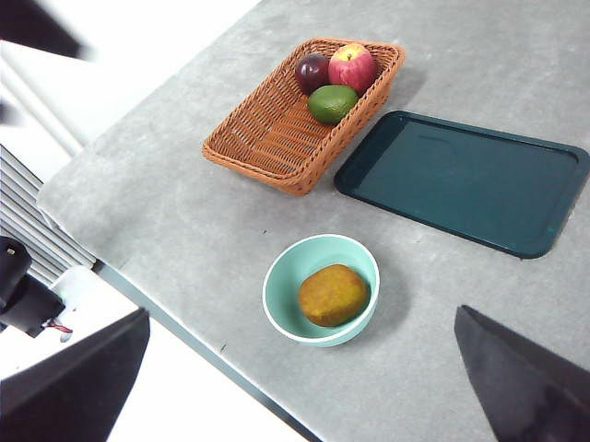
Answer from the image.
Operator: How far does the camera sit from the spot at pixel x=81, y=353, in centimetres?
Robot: Its depth is about 9.4 centimetres.
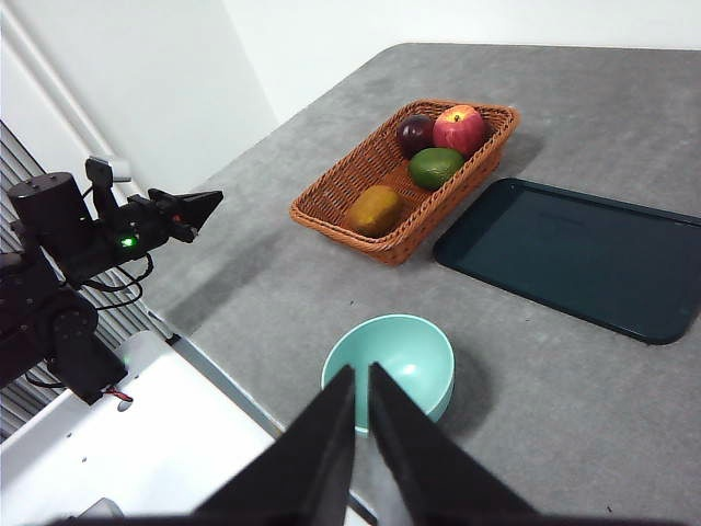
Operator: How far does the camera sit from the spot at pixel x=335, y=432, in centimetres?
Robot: Its depth is about 8.9 centimetres.
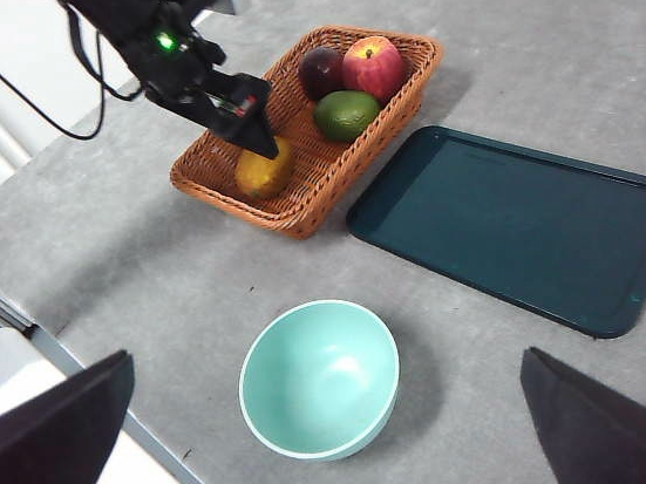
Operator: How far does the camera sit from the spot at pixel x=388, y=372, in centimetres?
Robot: Its depth is about 39.3 centimetres.
